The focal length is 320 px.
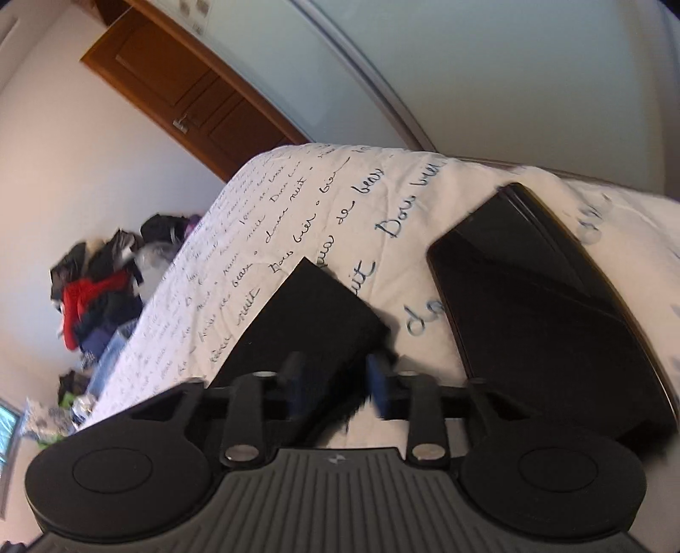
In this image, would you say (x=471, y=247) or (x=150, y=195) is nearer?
(x=471, y=247)

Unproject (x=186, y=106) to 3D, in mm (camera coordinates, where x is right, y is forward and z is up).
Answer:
(-1175, 1998, 1419)

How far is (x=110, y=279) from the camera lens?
1737mm

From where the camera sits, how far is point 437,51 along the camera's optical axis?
508mm

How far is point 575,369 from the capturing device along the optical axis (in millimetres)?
97

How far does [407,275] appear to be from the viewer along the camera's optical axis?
0.664 ft

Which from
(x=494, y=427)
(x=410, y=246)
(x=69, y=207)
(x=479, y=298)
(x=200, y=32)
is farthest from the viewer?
(x=69, y=207)

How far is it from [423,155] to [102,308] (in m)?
2.06

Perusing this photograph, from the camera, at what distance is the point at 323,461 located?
56 millimetres

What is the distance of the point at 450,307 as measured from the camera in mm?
160

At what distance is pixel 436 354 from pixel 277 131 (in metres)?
2.64

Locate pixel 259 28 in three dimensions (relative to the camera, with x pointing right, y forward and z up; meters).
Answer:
(-0.247, 0.748, 0.833)

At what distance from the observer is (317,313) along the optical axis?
7.78 inches

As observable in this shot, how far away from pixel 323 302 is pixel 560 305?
13.8 cm

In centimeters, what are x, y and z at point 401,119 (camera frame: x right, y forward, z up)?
(18.6, 80.6, 48.1)

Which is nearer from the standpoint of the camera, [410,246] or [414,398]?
[414,398]

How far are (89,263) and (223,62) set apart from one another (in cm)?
161.9

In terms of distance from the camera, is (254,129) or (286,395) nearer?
(286,395)

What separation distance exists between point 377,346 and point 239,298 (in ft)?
0.64

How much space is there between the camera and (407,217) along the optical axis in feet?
0.73

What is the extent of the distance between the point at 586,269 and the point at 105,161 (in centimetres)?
277.7

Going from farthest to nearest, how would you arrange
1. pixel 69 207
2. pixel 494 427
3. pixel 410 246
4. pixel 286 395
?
pixel 69 207 > pixel 410 246 > pixel 286 395 > pixel 494 427

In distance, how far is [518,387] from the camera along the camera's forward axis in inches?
4.42
